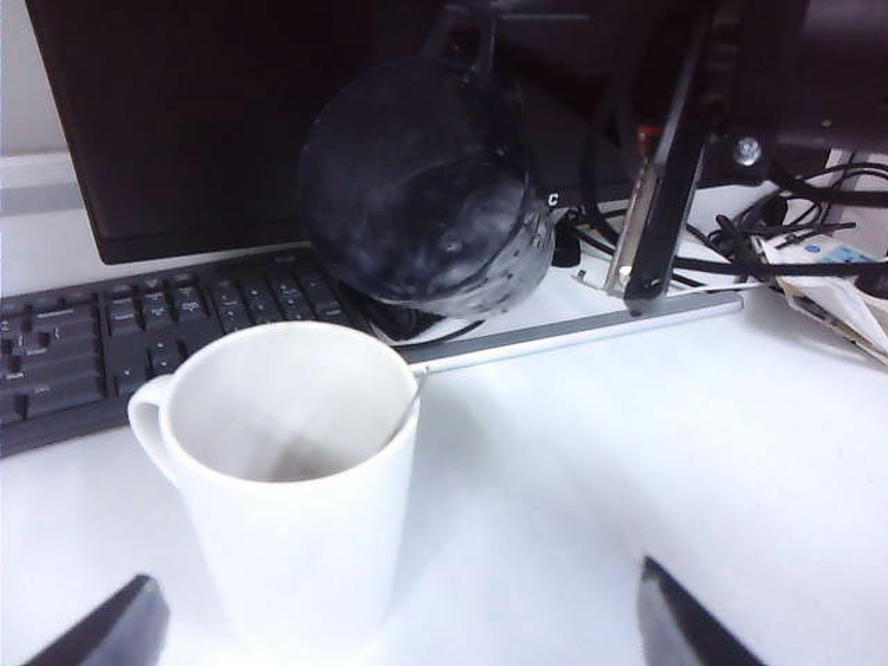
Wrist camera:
- forward gap from the jaw tips along the approach axis to the white cup @ (272,426): 14 centimetres
- end effector approach offset of the keyboard @ (81,346): 26 centimetres
- the keyboard @ (81,346) left or right of hand: left
- the white cup @ (272,426) left or right of hand: left
